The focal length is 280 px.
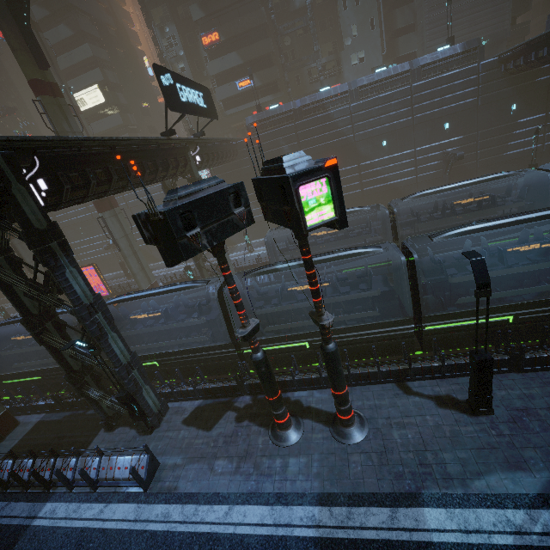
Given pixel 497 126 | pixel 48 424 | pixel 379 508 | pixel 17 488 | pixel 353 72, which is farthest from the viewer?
pixel 353 72

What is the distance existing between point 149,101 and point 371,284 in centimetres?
5886

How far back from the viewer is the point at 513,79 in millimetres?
26125

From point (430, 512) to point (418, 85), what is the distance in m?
33.6

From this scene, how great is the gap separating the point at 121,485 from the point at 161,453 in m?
1.58

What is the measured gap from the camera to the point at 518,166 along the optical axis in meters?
29.3

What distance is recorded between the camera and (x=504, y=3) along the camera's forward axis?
31766 mm

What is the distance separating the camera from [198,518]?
8.91 metres

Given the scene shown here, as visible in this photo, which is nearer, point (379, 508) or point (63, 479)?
point (379, 508)

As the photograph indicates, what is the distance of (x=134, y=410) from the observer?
1239 centimetres

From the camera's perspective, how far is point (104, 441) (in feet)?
42.2

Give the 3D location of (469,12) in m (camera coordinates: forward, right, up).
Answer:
(32.47, 22.98, 31.00)

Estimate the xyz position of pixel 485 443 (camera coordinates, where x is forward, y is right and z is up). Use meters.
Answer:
(8.61, 6.58, -5.26)

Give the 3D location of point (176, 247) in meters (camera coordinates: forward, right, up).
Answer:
(6.52, -2.33, 0.64)

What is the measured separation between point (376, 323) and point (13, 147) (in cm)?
1445

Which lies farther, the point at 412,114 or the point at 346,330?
the point at 412,114

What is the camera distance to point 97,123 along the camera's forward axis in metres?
44.1

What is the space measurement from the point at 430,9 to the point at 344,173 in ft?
74.2

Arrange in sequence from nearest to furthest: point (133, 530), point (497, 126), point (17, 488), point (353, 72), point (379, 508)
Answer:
point (379, 508) → point (133, 530) → point (17, 488) → point (497, 126) → point (353, 72)

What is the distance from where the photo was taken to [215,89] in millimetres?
38156

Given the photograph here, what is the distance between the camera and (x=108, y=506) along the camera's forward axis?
1005 centimetres

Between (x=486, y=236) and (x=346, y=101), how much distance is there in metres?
21.3
